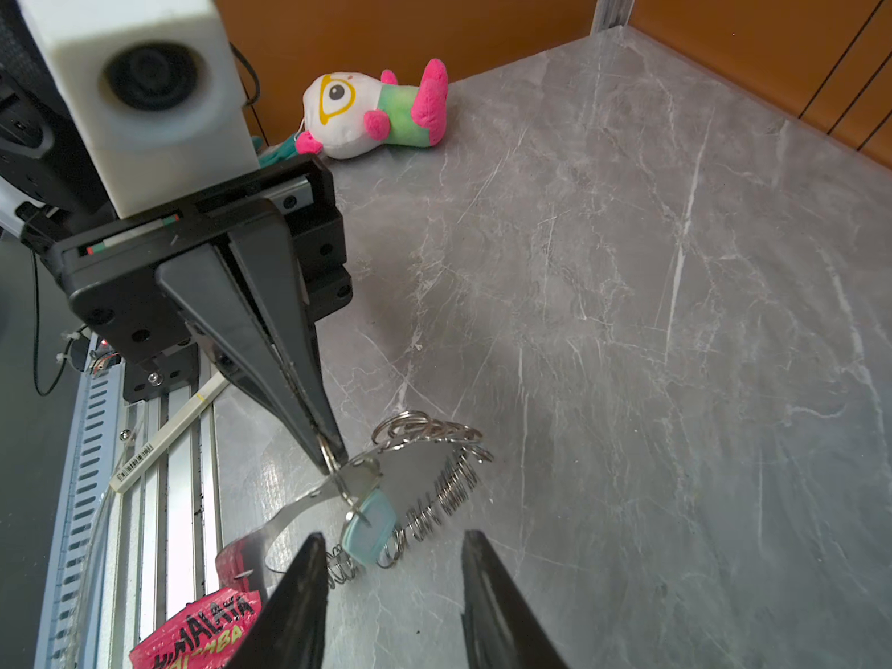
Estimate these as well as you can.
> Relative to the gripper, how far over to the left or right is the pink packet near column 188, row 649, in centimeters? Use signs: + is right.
-13.7
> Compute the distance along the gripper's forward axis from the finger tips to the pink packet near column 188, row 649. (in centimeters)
7.6
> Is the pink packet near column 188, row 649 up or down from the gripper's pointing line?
down
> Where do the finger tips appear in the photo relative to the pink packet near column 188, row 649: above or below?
above
